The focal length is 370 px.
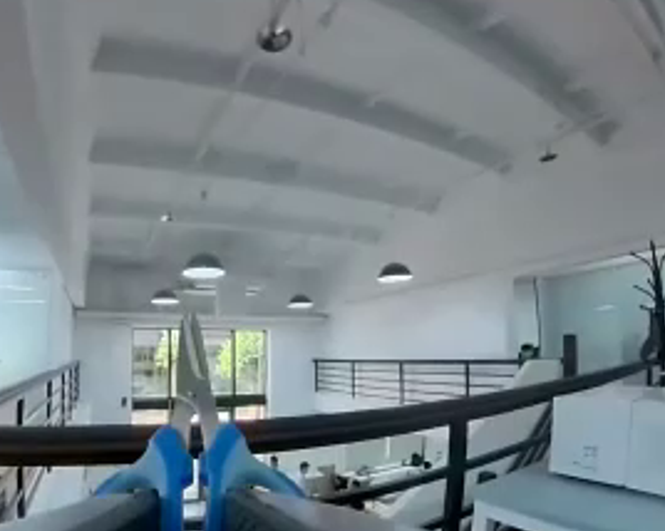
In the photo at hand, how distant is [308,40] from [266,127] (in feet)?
4.087

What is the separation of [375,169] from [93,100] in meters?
3.593

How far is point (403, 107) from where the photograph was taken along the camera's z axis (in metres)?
4.004

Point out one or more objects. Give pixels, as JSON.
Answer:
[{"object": "scissors", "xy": [160, 482]}]

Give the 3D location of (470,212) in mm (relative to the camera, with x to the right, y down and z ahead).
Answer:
(2051, -795, 5828)

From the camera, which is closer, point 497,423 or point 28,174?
point 28,174

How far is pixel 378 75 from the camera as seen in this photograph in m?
3.479

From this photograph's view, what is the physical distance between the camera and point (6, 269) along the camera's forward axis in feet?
11.962

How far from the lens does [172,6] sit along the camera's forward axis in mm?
2318

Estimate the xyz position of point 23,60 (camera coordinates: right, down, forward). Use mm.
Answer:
(-897, -698, 851)

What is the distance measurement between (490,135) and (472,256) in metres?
1.792

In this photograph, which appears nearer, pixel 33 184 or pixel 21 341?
pixel 33 184

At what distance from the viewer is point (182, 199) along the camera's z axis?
5112 mm

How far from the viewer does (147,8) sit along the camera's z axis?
2.272 m

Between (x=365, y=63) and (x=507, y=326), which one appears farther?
(x=507, y=326)

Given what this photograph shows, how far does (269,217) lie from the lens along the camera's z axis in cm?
592.3

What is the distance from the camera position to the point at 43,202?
1797 millimetres

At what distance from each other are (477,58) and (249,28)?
1816 mm
